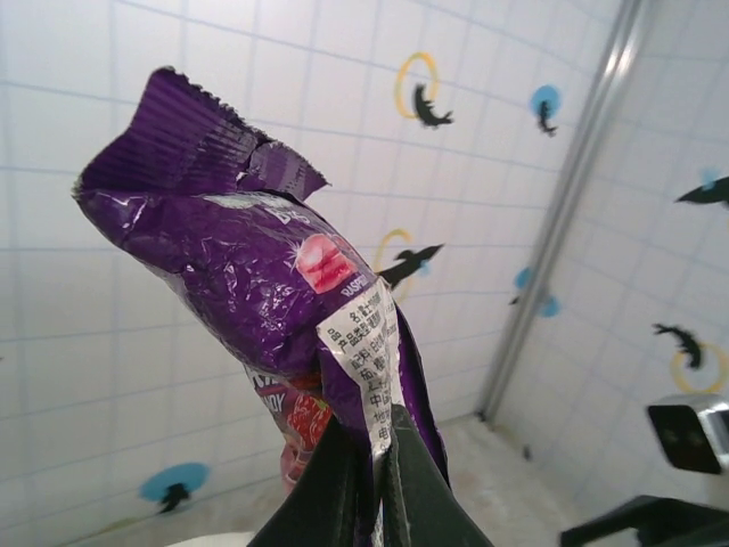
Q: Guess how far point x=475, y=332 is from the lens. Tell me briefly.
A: Close to 0.849 m.
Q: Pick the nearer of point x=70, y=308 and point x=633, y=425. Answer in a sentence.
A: That would be point x=70, y=308.
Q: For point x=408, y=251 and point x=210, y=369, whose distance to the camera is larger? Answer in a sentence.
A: Point x=408, y=251 is the more distant one.
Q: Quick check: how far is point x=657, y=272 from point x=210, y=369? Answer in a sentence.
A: My estimate is 0.681 m.
